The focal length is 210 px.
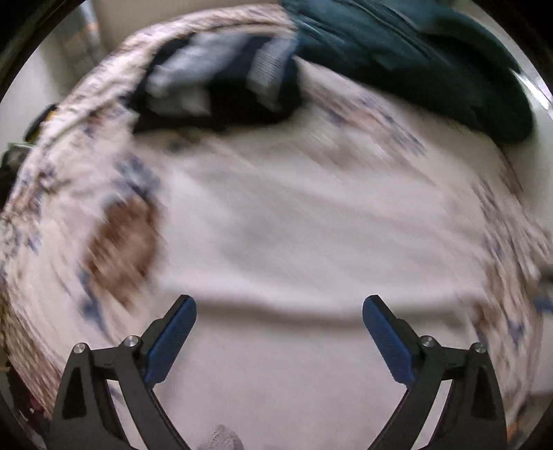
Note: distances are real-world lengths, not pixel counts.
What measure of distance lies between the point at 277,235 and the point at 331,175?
0.115 meters

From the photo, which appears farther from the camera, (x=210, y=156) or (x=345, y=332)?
(x=210, y=156)

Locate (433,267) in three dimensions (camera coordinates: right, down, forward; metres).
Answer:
(0.219, 0.043, 0.235)

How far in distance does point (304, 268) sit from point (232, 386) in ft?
0.512

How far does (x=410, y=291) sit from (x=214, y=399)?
266 mm

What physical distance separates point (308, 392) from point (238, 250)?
7.12 inches

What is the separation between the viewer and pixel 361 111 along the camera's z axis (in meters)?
0.327

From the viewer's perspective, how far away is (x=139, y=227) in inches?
9.21

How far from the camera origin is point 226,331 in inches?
8.02

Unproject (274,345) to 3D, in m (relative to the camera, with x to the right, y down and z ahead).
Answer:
(-0.003, 0.114, 0.201)

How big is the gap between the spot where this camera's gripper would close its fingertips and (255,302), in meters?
0.096

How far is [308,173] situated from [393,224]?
0.442 ft

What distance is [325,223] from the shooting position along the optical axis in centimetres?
25.1

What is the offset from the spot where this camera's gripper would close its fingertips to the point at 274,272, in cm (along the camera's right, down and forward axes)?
(-0.3, 0.5, 9.8)

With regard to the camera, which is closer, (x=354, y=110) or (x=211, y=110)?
(x=211, y=110)

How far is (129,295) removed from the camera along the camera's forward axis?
0.205 meters

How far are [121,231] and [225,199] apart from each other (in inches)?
6.10

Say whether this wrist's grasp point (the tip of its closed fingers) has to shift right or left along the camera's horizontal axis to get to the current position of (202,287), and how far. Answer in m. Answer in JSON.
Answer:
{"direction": "left", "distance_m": 0.083}

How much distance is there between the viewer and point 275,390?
0.182m

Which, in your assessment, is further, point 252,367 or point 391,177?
point 391,177

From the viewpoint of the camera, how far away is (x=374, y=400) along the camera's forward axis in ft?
0.578

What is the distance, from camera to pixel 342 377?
189mm

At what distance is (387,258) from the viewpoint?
0.781 ft

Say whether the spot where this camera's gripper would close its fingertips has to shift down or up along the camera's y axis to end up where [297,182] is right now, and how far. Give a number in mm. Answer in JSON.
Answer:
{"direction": "up", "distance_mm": 105}

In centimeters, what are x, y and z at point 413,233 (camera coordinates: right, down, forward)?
(18.9, -0.5, 25.0)
